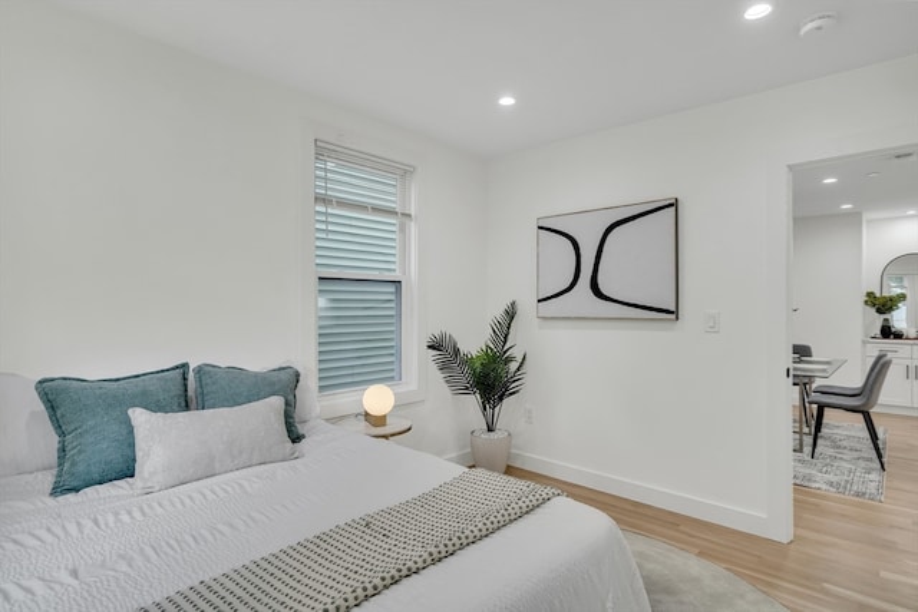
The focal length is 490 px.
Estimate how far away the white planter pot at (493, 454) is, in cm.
350.8
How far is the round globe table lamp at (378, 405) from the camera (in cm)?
286.1
